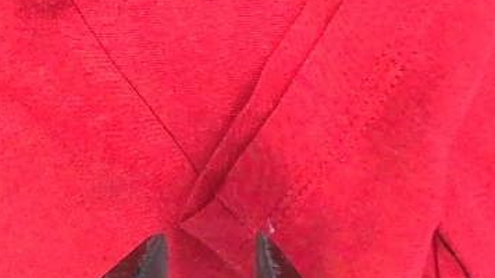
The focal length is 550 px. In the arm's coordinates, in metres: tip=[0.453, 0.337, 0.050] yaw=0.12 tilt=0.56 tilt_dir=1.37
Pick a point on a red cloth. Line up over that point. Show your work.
Red cloth: pixel (52, 57)
Going straight down, the gripper lands at: (201, 227)
Error right in the image ≈ -0.038 m
Error up in the image ≈ 0.050 m
Image right, in the arm's axes = (cos(yaw), sin(yaw)) = (cos(0.12), sin(0.12)) = (0.993, 0.120)
Image up, in the arm's axes = (-sin(yaw), cos(yaw)) = (-0.120, 0.993)
Move = error right * image right + error up * image up = -0.038 * (0.993, 0.120) + 0.050 * (-0.120, 0.993) = (-0.044, 0.045) m
New position = tip + move = (0.453, 0.337) + (-0.044, 0.045) = (0.409, 0.382) m
Distance to move = sqrt((-0.044)^2 + 0.045^2) = 0.063 m
Lined up to begin with (within 0.02 m)? 0.063 >= 0.02, so no
